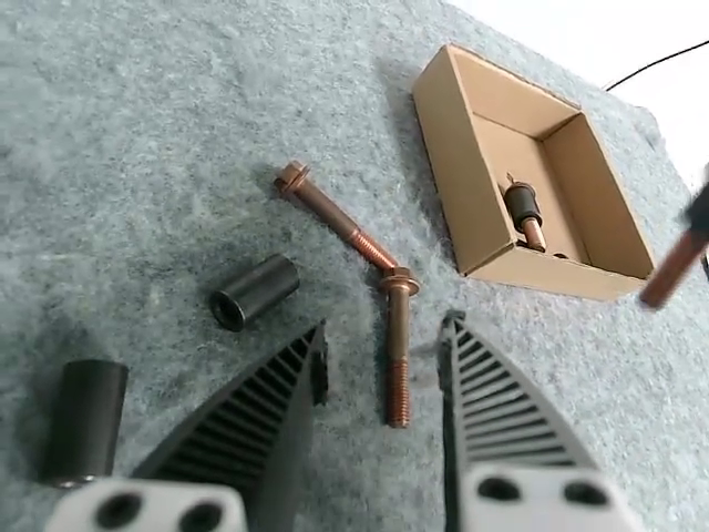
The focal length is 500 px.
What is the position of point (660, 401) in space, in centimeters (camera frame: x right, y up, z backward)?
(20.2, -8.9, -33.0)

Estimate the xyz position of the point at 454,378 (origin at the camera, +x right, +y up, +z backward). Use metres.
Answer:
(0.021, -0.023, -0.103)

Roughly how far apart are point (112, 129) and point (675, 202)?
563 millimetres

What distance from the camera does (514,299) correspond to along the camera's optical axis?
0.297 m

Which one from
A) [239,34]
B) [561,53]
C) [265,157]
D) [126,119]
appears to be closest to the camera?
[126,119]

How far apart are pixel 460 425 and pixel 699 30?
68.3cm

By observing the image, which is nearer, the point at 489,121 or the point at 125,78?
the point at 125,78

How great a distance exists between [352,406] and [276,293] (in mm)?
55

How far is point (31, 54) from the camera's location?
0.652ft

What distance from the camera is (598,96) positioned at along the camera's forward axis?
22.75 inches

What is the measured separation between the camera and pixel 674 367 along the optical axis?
0.362 meters

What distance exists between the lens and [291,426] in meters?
0.104

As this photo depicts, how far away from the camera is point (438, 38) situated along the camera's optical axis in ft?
1.368

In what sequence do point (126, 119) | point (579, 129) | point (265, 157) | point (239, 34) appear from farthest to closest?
point (579, 129)
point (239, 34)
point (265, 157)
point (126, 119)

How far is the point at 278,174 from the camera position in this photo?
24.1cm

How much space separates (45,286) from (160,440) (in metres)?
0.061

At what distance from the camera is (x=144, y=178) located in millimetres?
200

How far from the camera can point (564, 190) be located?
0.398 meters

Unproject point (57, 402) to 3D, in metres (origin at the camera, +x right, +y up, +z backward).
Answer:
(-0.084, -0.038, -0.141)

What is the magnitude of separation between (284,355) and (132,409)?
0.066m

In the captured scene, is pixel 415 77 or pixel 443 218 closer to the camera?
pixel 443 218

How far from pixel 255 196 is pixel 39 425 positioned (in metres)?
0.122
